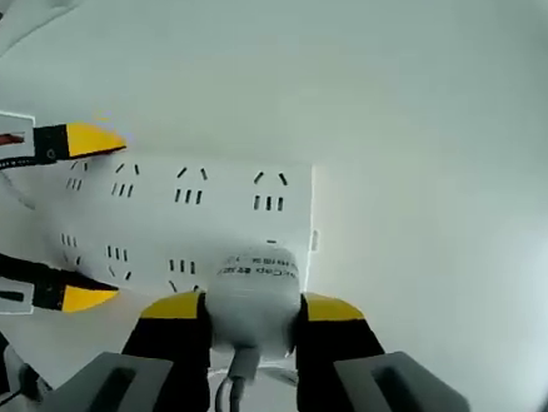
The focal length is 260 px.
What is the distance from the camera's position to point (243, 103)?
0.173 meters

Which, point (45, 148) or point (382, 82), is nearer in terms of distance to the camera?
point (45, 148)

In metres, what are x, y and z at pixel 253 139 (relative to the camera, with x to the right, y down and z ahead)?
(-0.014, -0.044, 0.172)

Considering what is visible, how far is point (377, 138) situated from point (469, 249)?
11.8 cm

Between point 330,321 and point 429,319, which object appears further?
point 429,319

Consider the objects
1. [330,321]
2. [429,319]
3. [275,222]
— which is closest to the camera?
[330,321]

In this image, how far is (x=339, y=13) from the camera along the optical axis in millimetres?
176

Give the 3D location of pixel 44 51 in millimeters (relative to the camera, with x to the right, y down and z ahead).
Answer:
(-271, -176, 182)

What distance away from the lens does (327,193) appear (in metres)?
0.170

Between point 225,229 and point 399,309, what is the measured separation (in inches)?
5.32

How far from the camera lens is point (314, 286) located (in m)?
0.167

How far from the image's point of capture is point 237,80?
174mm

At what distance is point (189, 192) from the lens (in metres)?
0.143

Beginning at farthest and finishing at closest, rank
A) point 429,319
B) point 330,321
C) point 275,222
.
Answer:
point 429,319 > point 275,222 > point 330,321

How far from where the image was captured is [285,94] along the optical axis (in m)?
0.173

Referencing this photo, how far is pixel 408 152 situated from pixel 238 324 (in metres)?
0.157

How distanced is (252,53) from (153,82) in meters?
0.081

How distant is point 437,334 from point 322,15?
0.907 ft

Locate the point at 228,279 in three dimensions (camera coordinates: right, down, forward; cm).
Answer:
(-1.8, 2.9, 10.1)

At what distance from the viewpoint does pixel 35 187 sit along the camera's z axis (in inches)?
5.89

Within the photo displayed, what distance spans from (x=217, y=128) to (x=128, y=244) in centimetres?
9.7

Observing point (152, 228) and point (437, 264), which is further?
point (437, 264)

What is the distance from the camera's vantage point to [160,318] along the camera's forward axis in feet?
0.273
